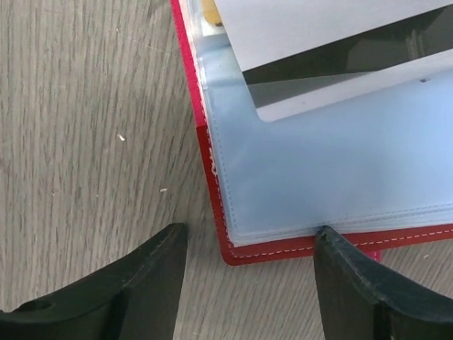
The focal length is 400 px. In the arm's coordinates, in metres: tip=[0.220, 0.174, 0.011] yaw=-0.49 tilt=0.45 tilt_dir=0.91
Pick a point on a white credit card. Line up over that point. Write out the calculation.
White credit card: pixel (344, 28)
Spot straight below the gripper: (247, 233)
Offset right in the image ~ 0.026 m
Offset up in the image ~ 0.073 m
Image right, in the arm's axes = (cos(yaw), sin(yaw)) = (cos(-0.49), sin(-0.49)) = (0.882, -0.471)
Image up, in the arm's axes = (-sin(yaw), cos(yaw)) = (0.471, 0.882)
Move = offset right * image right + offset up * image up = 0.026 * (0.882, -0.471) + 0.073 * (0.471, 0.882) = (0.057, 0.052) m
Goal = tip + move = (0.220, 0.174) + (0.057, 0.052) = (0.277, 0.226) m
Distance to move = sqrt(0.057**2 + 0.052**2) = 0.077 m
Lined up before moving (within 0.02 m)? 0.077 >= 0.02, so no
